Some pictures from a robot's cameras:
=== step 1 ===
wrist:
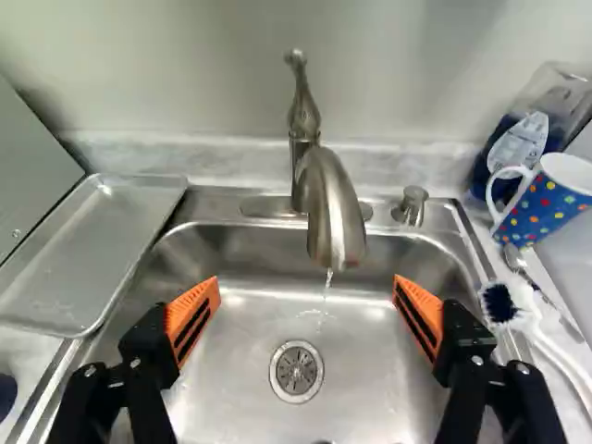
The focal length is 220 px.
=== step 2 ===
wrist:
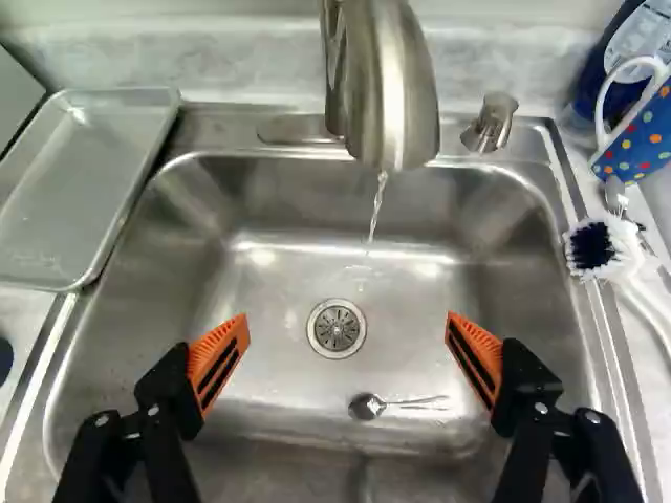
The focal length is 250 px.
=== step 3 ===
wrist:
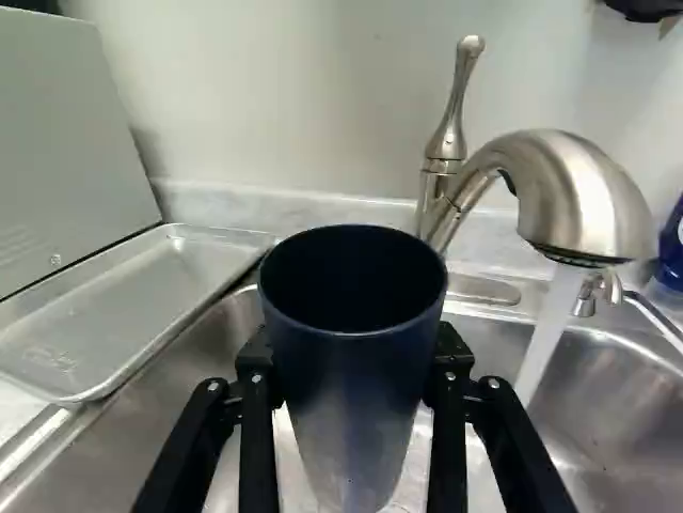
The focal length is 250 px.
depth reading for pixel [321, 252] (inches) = 5.8
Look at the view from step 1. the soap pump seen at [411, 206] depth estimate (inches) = 15.7
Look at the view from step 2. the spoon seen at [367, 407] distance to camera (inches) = 16.8
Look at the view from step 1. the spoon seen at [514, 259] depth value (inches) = 13.8
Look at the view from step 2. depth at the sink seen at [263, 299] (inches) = 19.4
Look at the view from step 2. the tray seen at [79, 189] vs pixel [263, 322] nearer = tray seen at [79, 189]
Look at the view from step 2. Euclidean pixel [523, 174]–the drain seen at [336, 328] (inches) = 15.2
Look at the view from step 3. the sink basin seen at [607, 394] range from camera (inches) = 11.7
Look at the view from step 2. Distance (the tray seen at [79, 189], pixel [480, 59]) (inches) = 23.1
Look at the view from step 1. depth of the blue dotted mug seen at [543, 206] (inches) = 12.1
